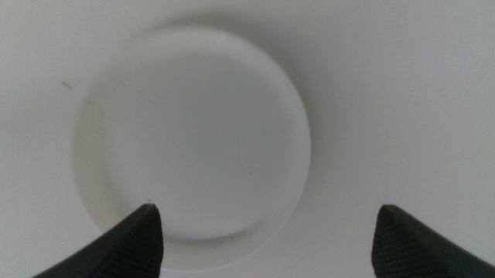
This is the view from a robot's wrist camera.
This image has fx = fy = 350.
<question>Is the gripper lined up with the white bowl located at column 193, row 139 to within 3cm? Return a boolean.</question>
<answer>false</answer>
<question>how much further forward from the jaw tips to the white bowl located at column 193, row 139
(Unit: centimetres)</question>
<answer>approx. 16.0cm</answer>
